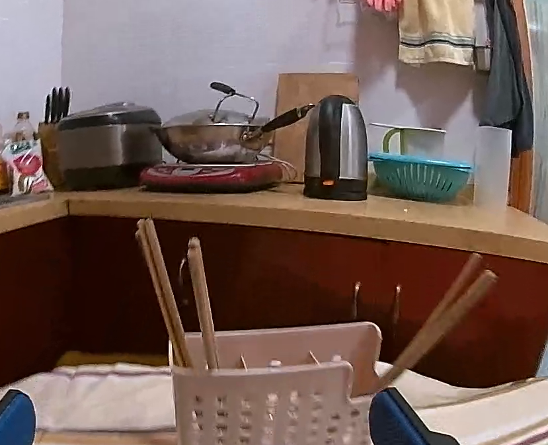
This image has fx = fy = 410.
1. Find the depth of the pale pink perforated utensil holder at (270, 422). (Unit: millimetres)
287 millimetres
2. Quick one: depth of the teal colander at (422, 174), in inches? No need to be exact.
37 inches
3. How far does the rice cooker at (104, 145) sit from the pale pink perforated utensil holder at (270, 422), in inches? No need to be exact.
36 inches
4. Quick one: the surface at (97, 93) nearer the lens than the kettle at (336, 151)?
no
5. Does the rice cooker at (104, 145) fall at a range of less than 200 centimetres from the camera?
yes
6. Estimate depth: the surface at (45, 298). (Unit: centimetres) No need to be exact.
83 centimetres
